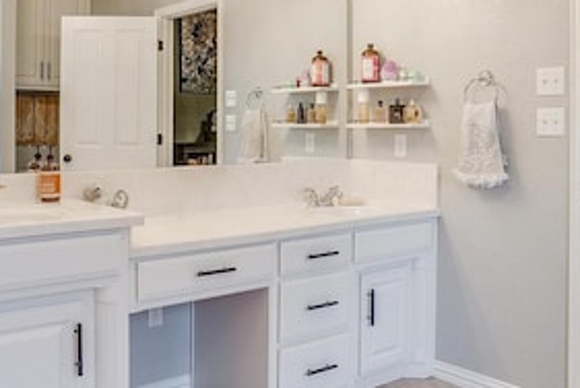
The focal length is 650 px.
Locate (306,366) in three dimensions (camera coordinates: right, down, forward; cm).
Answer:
(5, 68, 269)

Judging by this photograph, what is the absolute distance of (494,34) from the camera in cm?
292

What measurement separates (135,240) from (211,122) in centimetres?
88

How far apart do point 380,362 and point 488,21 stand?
158 centimetres

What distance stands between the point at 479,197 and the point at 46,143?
6.22 ft

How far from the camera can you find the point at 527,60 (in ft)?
9.28

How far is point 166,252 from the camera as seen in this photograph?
2177 mm

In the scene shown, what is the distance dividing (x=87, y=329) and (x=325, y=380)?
114cm

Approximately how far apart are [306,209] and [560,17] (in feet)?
4.39

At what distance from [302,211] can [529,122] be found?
40.8 inches

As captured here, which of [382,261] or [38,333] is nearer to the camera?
[38,333]

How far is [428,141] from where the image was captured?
127 inches

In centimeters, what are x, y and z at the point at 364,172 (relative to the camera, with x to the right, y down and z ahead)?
(38, -12, 348)

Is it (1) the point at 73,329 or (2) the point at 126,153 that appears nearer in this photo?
(1) the point at 73,329

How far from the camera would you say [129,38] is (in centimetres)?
255

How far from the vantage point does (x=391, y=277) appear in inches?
120

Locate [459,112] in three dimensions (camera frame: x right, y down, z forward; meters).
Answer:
(0.76, -0.38, 3.07)

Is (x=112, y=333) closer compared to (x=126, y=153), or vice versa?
(x=112, y=333)

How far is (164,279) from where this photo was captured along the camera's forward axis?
2.19 m

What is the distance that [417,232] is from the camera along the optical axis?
10.2 ft

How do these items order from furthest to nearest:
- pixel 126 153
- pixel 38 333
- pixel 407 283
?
pixel 407 283
pixel 126 153
pixel 38 333

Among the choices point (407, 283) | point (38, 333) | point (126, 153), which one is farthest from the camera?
point (407, 283)

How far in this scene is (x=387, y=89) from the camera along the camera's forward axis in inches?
131
